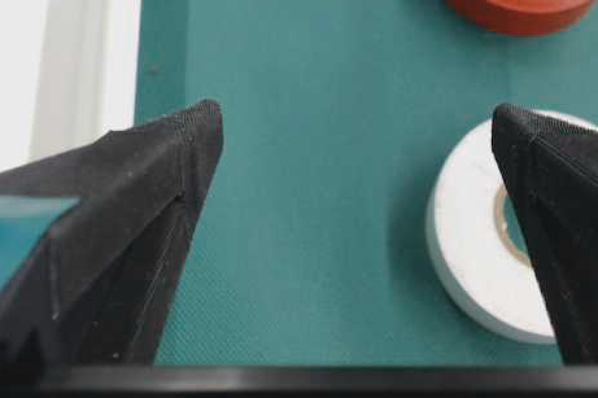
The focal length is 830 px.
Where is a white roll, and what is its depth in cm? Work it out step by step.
Location: (485, 274)
Endpoints: (450, 154), (504, 336)
Apparent size = sqrt((504 - 450)^2 + (336 - 154)^2) = 190 px
Real size ≈ 6.1 cm
Depth = focal length * real size / apparent size = 830 * 6.1 / 190 = 26.6 cm
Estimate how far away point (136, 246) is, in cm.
13.7
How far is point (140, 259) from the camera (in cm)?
13.6
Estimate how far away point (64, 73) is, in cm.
29.8
